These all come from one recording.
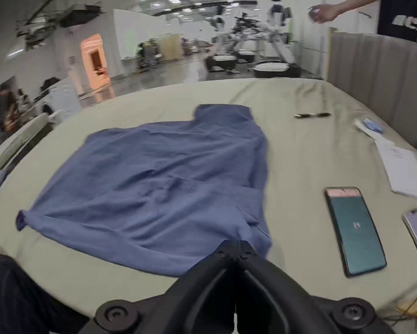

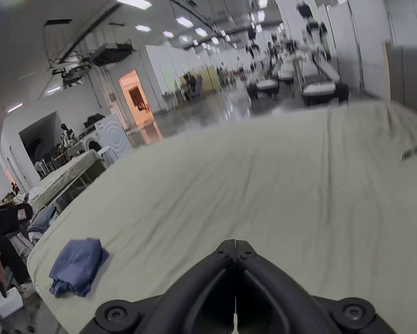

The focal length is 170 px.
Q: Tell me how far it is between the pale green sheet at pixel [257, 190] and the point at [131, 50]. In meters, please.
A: 8.19
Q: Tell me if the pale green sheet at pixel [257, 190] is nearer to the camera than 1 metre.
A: yes
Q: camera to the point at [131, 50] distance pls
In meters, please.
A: 5.90
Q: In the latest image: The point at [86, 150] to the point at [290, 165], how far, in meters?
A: 3.15
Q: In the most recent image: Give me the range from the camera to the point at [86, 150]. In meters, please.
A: 2.53
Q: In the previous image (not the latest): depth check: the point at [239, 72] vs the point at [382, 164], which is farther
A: point at [239, 72]
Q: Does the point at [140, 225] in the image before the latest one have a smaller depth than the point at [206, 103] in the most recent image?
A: yes
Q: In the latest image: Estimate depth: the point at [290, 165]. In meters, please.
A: 0.46
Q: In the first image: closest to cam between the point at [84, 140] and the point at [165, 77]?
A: point at [84, 140]
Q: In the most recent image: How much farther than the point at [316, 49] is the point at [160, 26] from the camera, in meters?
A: 4.53
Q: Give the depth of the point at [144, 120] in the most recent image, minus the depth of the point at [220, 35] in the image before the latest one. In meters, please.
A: 4.62
